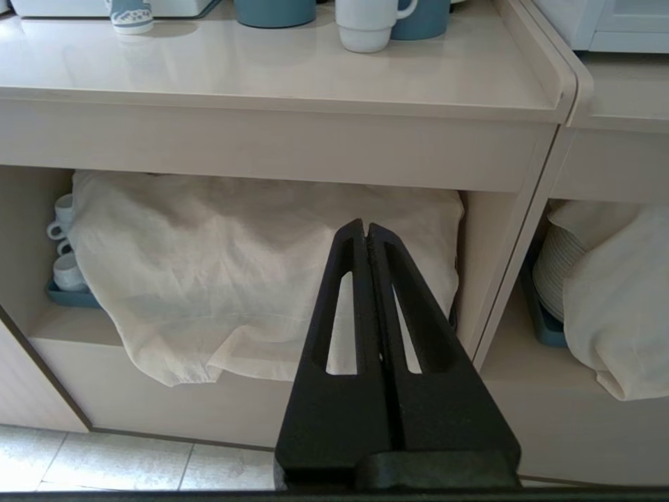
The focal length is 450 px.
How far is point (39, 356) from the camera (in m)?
0.887
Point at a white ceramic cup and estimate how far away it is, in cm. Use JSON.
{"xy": [67, 272], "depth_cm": 87.4}
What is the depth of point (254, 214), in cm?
77.6
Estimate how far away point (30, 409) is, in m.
1.028
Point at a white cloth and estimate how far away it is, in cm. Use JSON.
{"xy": [201, 246], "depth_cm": 78.7}
